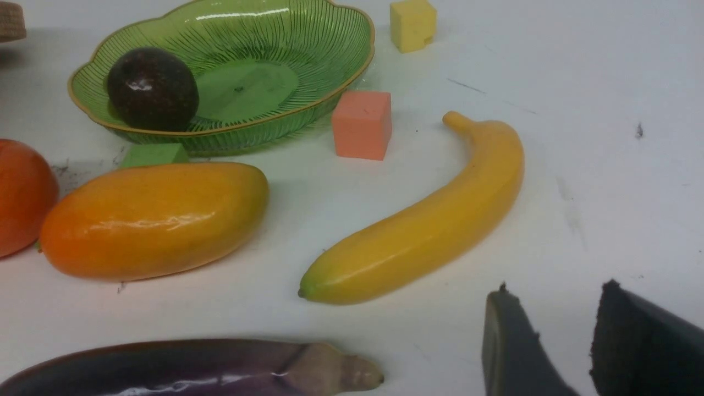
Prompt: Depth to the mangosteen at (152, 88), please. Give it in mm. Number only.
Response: 356

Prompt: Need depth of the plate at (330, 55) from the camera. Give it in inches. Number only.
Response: 17.9

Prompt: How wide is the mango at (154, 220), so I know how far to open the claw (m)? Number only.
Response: 0.062

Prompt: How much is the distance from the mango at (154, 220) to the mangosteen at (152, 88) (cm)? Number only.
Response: 13.9

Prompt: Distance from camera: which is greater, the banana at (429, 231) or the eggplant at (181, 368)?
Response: banana

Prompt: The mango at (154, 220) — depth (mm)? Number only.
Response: 259

